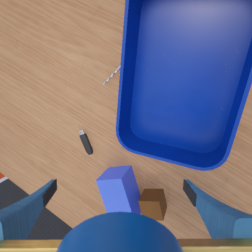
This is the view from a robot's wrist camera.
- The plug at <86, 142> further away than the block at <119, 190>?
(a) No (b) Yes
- (b)
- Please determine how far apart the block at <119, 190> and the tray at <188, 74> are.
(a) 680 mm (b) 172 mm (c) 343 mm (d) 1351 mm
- (b)
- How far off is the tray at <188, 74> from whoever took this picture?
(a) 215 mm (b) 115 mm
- (a)
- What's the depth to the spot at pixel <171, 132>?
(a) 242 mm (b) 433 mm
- (a)
